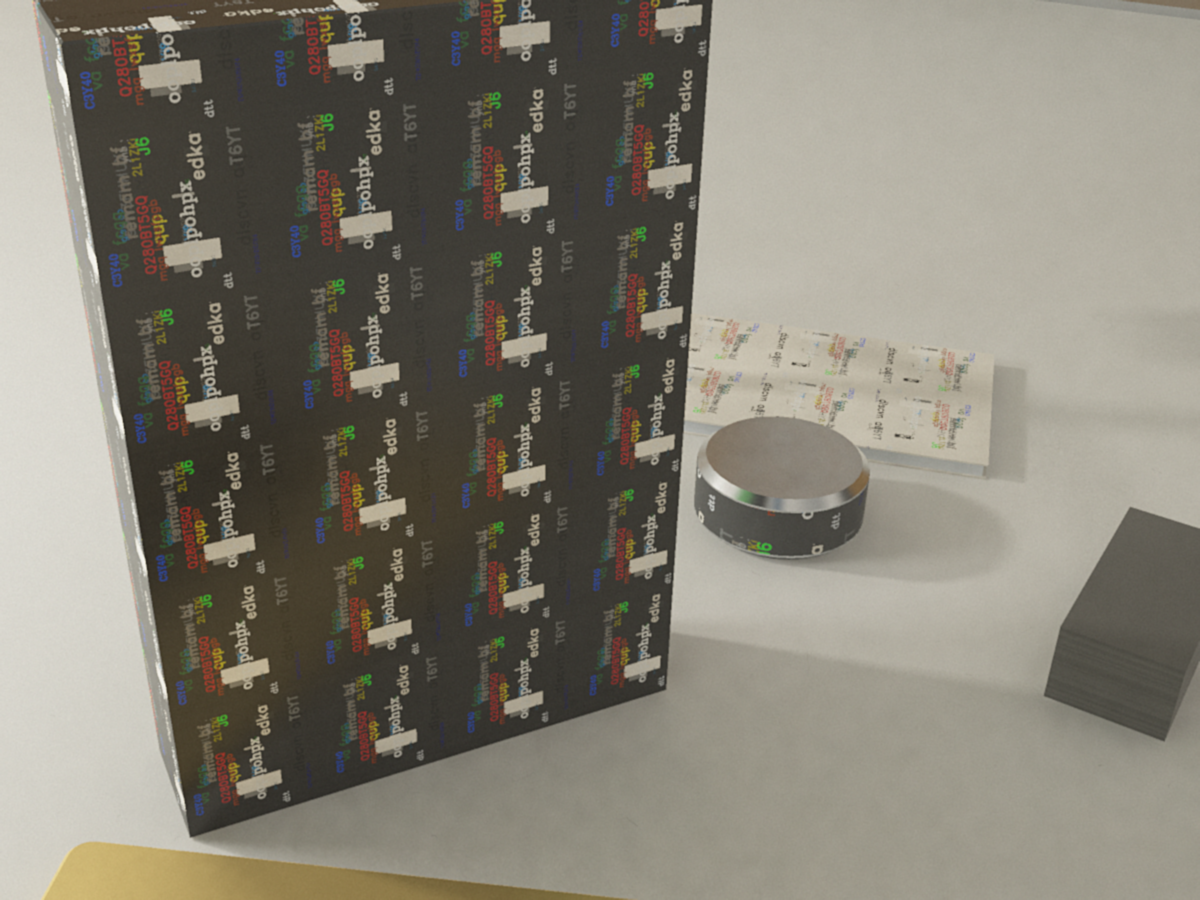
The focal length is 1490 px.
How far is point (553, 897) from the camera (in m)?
0.524
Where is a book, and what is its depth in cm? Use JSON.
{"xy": [845, 390], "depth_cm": 84.5}
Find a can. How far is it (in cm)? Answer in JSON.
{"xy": [781, 487], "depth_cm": 71.1}
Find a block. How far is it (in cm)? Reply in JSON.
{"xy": [1134, 628], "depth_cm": 62.1}
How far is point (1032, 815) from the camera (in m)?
0.581
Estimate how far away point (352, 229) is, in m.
0.465
